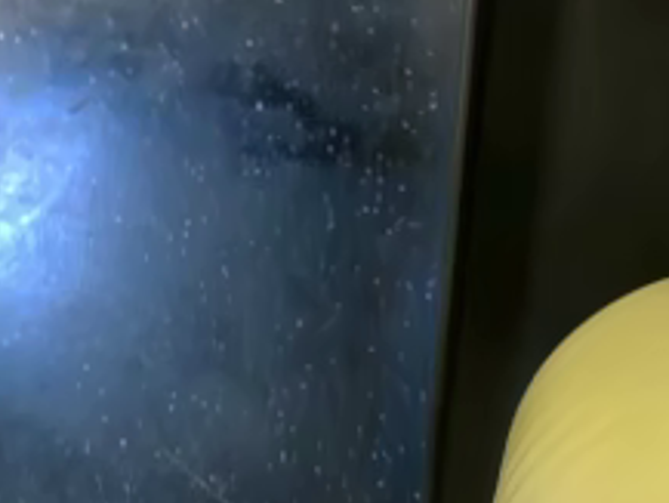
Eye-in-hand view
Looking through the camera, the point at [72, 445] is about 0.177 meters away.
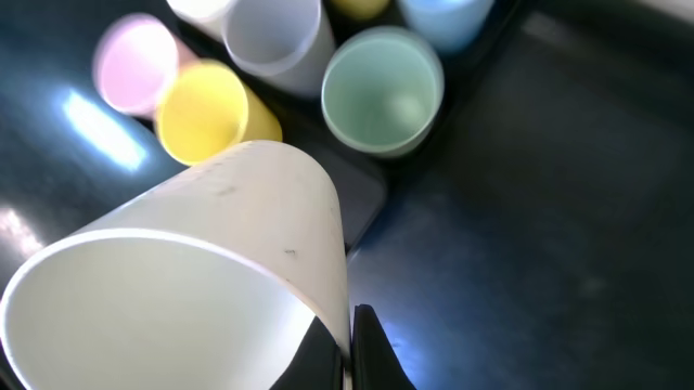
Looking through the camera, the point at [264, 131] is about 0.274 meters away.
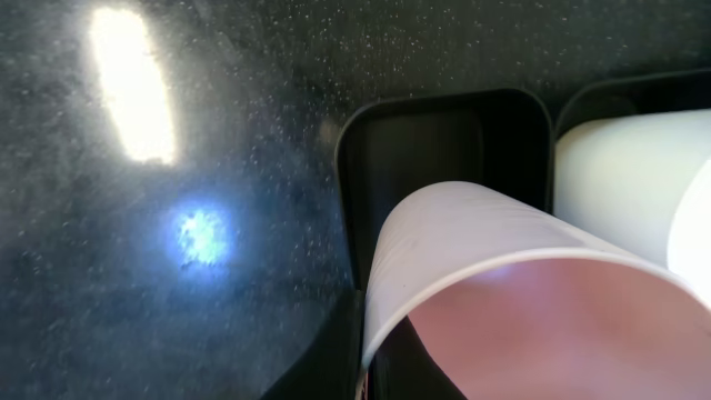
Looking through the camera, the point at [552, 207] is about 0.143 meters away.
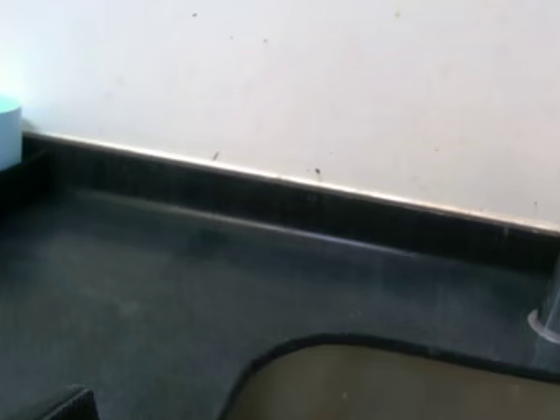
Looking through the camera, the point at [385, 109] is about 0.469 meters away.
